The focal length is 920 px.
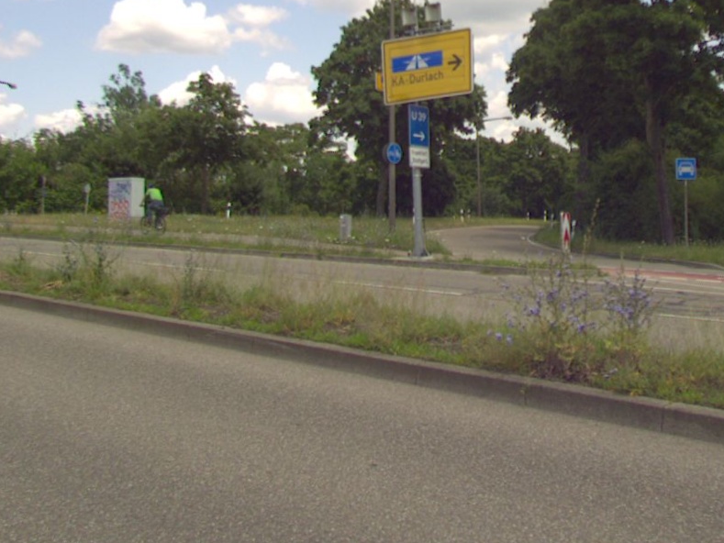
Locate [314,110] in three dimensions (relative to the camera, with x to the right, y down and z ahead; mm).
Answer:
(-2938, -10007, 58173)

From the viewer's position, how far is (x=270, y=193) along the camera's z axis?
77.9 m

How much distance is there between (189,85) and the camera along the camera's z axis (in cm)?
6220

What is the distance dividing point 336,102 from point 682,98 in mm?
29429

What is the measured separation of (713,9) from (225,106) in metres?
43.4

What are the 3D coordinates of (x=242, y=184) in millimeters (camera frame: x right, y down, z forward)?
(-8535, -6224, 67789)

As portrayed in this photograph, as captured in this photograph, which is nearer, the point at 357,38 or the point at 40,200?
the point at 357,38

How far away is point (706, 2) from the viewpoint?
2674cm

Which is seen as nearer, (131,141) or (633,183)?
(633,183)

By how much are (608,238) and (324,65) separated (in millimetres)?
26237

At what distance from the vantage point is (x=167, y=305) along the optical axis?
9.86 metres

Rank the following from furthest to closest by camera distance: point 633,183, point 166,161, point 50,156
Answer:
point 50,156 > point 166,161 > point 633,183

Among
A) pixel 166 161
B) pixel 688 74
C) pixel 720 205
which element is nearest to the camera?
pixel 688 74

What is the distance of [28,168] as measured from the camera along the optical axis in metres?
68.8

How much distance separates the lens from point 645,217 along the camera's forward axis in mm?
32945

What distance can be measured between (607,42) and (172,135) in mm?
41395

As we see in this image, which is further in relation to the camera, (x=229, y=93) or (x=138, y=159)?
(x=138, y=159)

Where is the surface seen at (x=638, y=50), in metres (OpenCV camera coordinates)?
(8.23, -6.36, 26.08)

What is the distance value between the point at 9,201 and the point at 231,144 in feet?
54.6

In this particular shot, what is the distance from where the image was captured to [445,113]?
52800 millimetres

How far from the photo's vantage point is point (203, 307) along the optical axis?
9822 millimetres

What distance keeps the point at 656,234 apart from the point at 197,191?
4465 cm

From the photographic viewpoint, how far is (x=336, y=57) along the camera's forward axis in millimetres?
55833
